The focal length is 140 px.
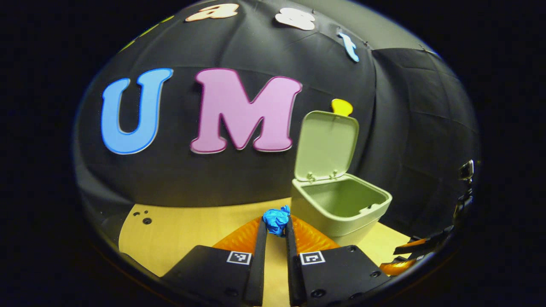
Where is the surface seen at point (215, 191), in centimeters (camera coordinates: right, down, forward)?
(-23.0, 15.0, 50.3)

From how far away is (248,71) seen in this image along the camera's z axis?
355mm

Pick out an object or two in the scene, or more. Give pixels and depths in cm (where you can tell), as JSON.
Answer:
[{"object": "blue crumpled paper", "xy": [277, 219], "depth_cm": 12.3}, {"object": "pale green bin", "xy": [341, 204]}]

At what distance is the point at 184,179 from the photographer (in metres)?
0.43

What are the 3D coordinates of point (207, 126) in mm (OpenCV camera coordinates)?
(-205, -114, 388)

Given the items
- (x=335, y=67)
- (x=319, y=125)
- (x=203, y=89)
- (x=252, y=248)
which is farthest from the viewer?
(x=335, y=67)

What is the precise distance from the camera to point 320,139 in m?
0.31

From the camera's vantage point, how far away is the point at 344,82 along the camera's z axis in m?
0.46

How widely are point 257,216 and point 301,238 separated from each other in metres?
0.49

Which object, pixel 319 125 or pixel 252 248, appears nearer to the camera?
pixel 252 248

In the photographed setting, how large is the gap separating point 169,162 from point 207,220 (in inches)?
11.82

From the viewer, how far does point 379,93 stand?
1.740 feet

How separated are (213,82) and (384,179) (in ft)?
3.12

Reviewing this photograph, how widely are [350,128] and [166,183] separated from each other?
66.3 cm

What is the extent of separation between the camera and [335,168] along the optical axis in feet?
1.19

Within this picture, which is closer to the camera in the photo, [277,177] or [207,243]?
[207,243]

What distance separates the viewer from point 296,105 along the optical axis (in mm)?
454

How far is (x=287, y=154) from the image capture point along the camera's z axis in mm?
530
